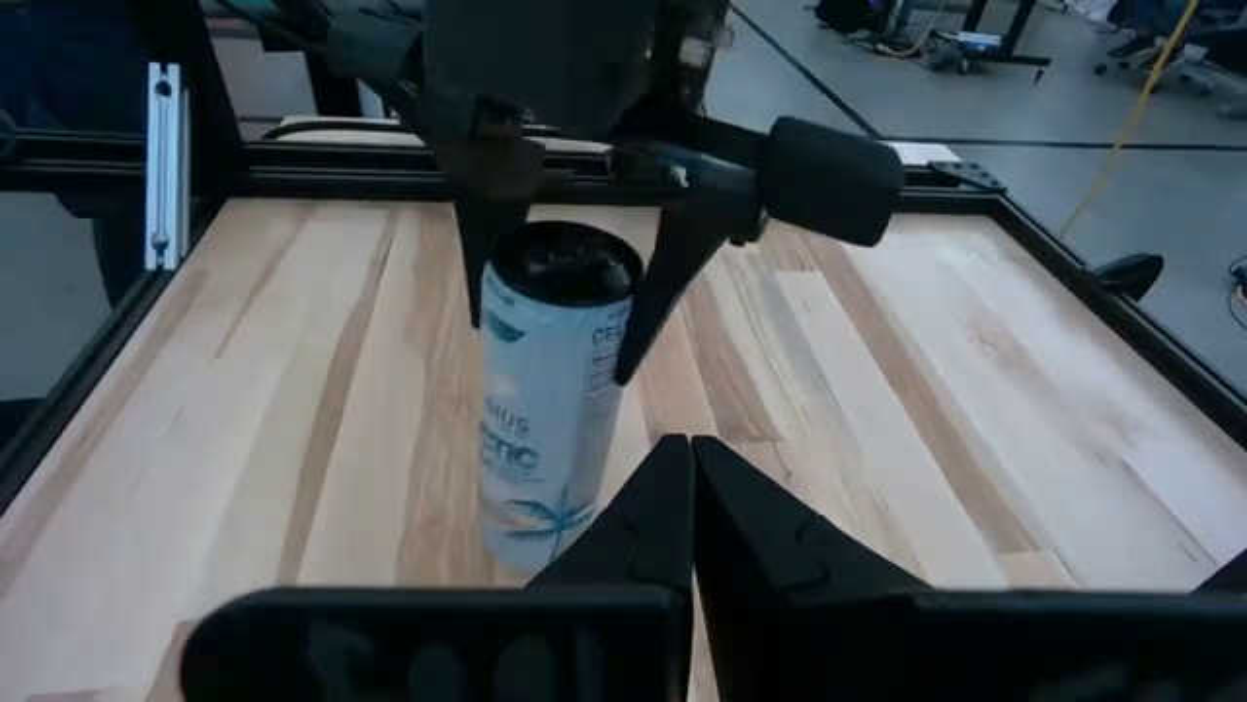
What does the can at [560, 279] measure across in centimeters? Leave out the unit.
5.0
